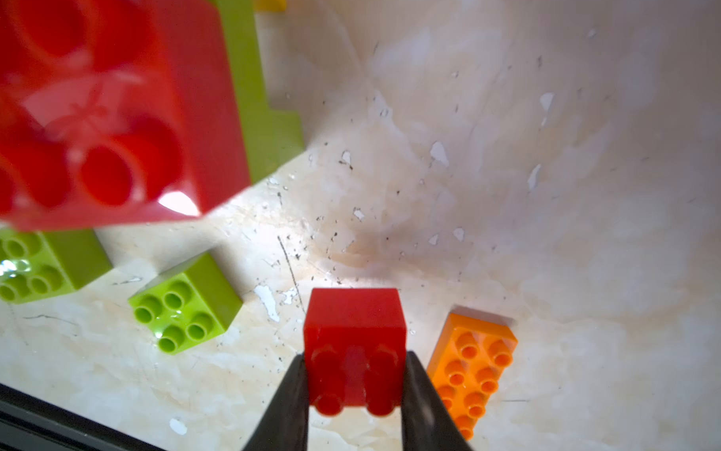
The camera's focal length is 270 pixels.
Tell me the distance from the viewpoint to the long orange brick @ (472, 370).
5.4 inches

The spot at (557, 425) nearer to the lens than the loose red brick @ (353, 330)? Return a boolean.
false

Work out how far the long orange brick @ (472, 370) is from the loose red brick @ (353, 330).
3.6 inches

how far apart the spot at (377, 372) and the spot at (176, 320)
3.7 inches

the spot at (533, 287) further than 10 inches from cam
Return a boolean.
false

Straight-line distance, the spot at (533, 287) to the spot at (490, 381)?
1.9 inches

